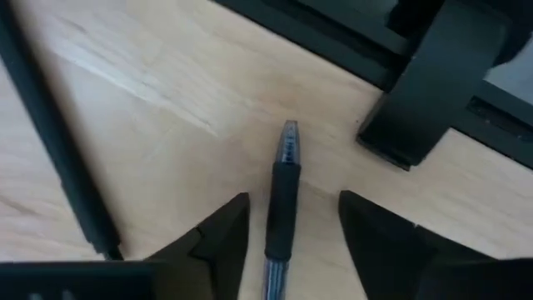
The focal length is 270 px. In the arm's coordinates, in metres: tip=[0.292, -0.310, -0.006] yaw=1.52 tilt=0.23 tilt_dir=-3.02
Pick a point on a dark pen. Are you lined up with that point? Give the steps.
Dark pen: pixel (280, 204)
Where the gripper would land: (293, 199)
Gap right in the picture ~ -0.005 m
Gap up in the picture ~ 0.003 m
Picture right, in the arm's axes = (cos(yaw), sin(yaw)) = (cos(1.52), sin(1.52)) = (0.051, 0.999)
Picture up, in the arm's axes = (-sin(yaw), cos(yaw)) = (-0.999, 0.051)
Move = gap right * picture right + gap up * picture up = -0.005 * (0.051, 0.999) + 0.003 * (-0.999, 0.051) = (-0.003, -0.005) m
Target = tip + move = (0.292, -0.310) + (-0.003, -0.005) = (0.289, -0.315) m
Length of the move = sqrt((-0.003)**2 + (-0.005)**2) = 0.006 m
Lined up (within 0.02 m)? 0.006 < 0.02, so yes
